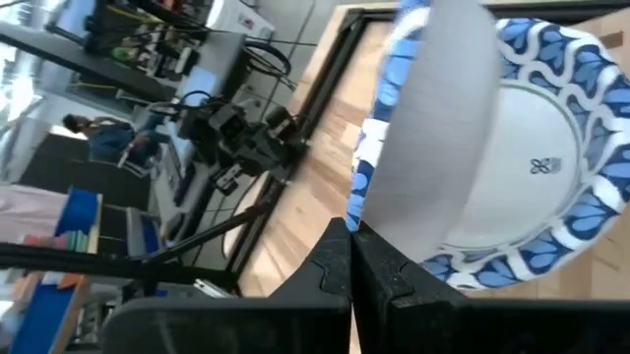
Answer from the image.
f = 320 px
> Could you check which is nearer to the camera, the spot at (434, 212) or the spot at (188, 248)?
spot at (434, 212)
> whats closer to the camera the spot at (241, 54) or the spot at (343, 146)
spot at (343, 146)
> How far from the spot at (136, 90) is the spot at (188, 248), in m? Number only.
0.466
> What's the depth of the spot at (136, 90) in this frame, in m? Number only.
0.881
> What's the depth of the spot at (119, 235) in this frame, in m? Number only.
3.181
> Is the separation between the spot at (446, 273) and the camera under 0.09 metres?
Nope
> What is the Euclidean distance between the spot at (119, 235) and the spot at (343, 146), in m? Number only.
3.291
